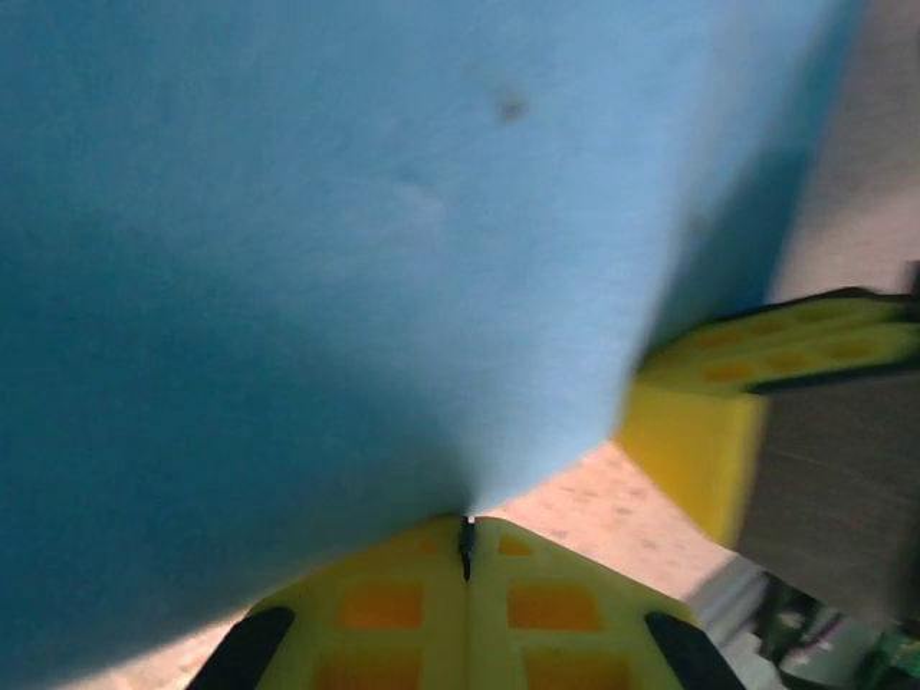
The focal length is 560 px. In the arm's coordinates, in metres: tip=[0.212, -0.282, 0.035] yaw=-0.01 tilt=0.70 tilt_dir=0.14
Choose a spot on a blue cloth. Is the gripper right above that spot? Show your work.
Blue cloth: at (347, 262)
Going straight down, the gripper lands at: (400, 492)
Error right in the picture ≈ -0.007 m
Error up in the picture ≈ 0.046 m
Picture right, in the arm's axes = (cos(yaw), sin(yaw)) = (cos(-0.01), sin(-0.01)) = (1.000, -0.010)
Picture up, in the arm's axes = (-sin(yaw), cos(yaw)) = (0.010, 1.000)
Move = error right · picture right + error up · picture up = -0.007 · (1.000, -0.010) + 0.046 · (0.010, 1.000) = (-0.007, 0.046) m
Target = tip + move = (0.212, -0.282) + (-0.007, 0.046) = (0.205, -0.236) m
Length of the move = √((-0.007)² + 0.046²) = 0.047 m
Lined up (within 0.02 m)? 0.047 ≥ 0.02, so no
